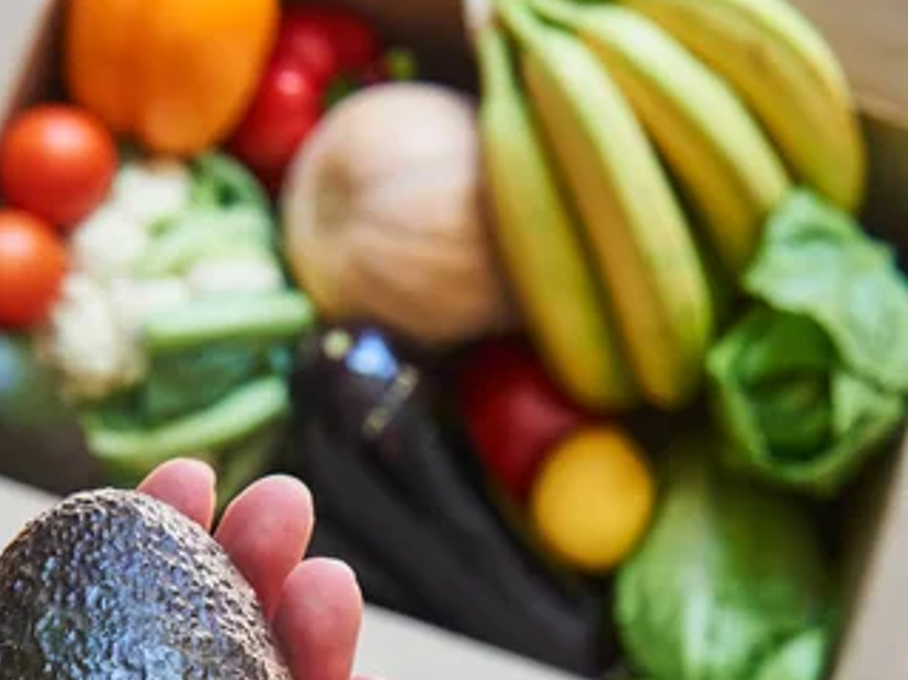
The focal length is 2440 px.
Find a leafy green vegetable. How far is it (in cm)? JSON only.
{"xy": [727, 601], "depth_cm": 102.1}
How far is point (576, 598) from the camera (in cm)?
105.9
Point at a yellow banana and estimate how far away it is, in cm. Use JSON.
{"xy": [621, 209], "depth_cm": 99.7}
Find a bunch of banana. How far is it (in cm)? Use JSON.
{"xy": [644, 155], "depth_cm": 99.9}
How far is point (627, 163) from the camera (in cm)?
99.3
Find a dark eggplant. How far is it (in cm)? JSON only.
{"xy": [428, 505], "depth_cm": 105.3}
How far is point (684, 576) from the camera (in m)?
1.026
